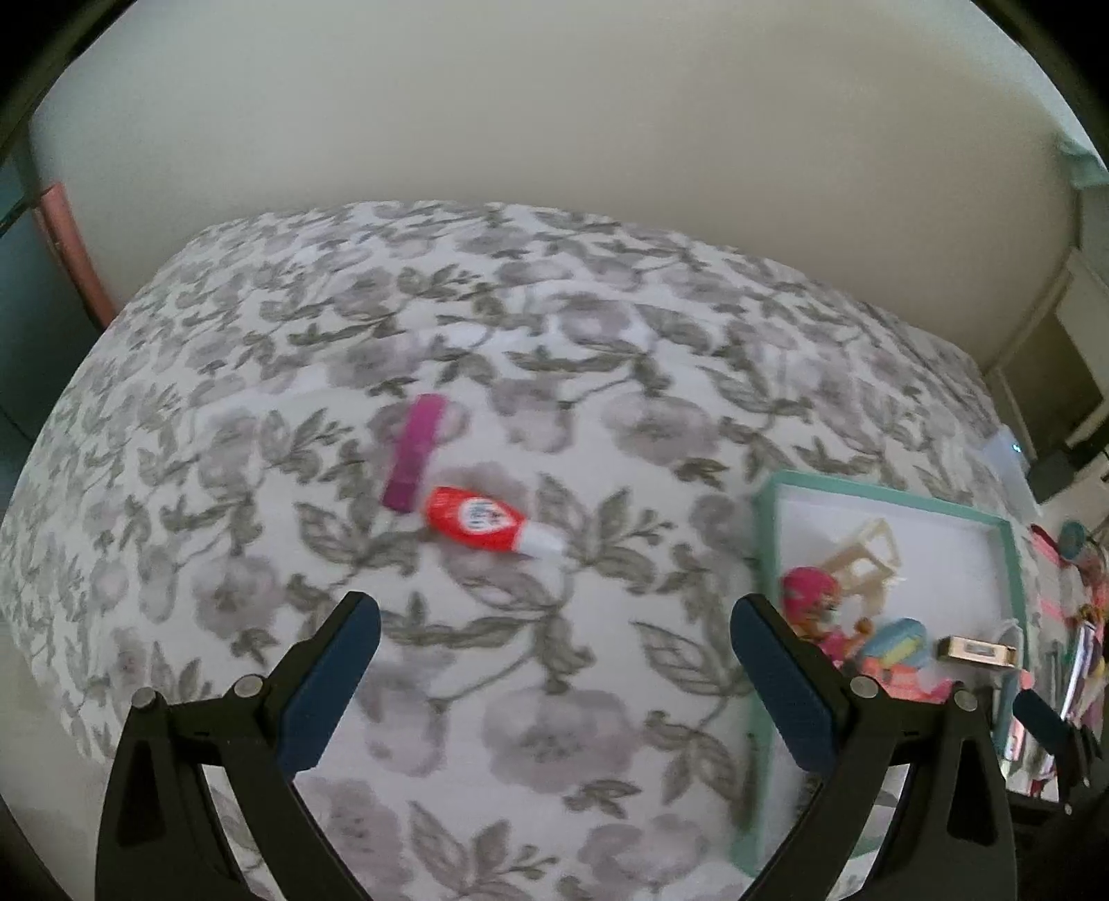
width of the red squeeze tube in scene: 2.5 centimetres
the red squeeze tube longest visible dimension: 7.6 centimetres
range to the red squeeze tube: 21.5 centimetres
